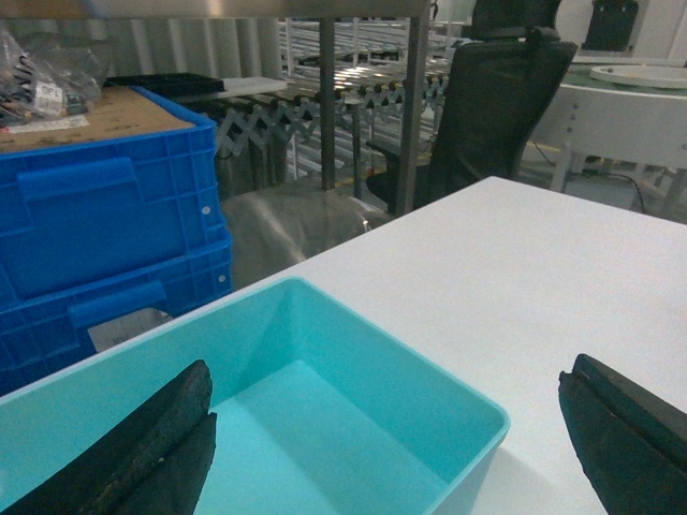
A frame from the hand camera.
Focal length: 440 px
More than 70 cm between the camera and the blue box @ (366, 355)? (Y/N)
N.
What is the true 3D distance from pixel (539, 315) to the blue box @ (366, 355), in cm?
Around 28 cm.
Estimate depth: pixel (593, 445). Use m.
Around 0.09 m.
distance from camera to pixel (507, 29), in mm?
Around 1213 mm.
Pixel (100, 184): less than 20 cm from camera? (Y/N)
N.
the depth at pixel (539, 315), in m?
Around 0.53 m.
